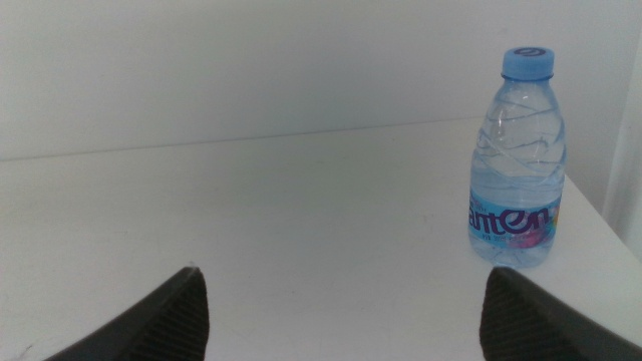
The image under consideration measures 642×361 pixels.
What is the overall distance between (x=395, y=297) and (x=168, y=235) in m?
0.231

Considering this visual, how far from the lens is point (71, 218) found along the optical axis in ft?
1.586

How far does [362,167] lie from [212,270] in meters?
0.219

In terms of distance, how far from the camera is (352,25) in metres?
0.565

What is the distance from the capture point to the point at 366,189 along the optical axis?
1.596 ft

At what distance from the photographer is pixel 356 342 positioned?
0.311 metres

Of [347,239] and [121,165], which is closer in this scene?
[347,239]

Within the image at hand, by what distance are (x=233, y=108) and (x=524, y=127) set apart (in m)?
0.422

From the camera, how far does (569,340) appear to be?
8.1 centimetres

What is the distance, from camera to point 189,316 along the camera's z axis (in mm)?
103

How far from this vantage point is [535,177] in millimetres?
311

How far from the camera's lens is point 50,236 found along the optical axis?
1.497 ft

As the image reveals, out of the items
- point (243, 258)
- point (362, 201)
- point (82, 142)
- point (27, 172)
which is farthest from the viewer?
point (82, 142)

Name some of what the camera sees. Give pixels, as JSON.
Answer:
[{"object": "clear water bottle", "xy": [517, 164]}]

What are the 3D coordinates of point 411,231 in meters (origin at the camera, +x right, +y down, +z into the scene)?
(0.082, 0.047, 0.413)

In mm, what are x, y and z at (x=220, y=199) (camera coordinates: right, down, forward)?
(-110, 21, 493)

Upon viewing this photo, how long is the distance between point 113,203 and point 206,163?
11.6 cm

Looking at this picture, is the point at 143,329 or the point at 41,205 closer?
the point at 143,329
